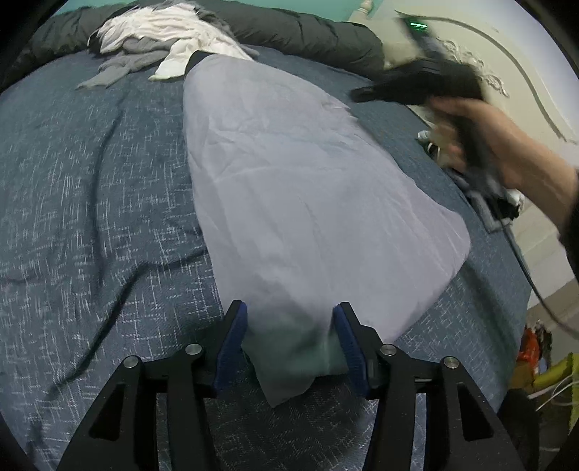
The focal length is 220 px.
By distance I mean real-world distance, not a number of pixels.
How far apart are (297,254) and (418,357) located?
0.14 meters

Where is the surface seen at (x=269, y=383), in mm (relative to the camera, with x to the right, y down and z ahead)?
(-12, 76, 107)

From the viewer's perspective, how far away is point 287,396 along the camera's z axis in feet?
0.35

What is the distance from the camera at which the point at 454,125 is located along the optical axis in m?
0.16

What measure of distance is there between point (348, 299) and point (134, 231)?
0.485 feet

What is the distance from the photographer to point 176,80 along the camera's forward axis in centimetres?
23.7

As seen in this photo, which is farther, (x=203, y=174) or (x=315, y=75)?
(x=315, y=75)

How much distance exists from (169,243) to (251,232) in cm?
5.6

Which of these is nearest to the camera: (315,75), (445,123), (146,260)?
(146,260)

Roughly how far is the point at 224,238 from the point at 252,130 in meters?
0.10

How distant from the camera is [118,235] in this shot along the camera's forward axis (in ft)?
0.38

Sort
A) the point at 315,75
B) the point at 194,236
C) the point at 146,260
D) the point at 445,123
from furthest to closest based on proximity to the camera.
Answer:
the point at 315,75, the point at 445,123, the point at 194,236, the point at 146,260

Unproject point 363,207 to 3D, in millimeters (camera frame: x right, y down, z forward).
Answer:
(60, -33, 177)

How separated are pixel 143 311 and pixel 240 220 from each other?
82 mm

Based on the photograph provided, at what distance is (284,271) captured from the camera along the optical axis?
5.07 inches

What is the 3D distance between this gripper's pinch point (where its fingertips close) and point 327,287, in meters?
0.03

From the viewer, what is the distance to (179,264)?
0.417 feet

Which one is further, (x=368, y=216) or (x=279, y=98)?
(x=279, y=98)

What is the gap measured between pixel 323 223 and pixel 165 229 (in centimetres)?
10.9

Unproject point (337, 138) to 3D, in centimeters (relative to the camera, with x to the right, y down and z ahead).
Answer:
(4.9, -11.4, 21.4)

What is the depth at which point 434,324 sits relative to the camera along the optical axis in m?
0.18

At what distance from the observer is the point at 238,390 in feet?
0.33

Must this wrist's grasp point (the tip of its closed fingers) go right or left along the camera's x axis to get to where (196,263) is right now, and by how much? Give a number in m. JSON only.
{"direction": "left", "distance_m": 0.059}

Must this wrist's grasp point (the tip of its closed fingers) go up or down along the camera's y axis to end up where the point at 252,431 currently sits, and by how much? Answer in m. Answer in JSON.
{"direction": "down", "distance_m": 0.066}

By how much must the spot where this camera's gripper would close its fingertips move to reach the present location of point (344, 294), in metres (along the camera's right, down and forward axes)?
(0.034, -0.005, 0.007)

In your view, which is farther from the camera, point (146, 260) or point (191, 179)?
point (191, 179)

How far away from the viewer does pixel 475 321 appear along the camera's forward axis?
0.667 feet
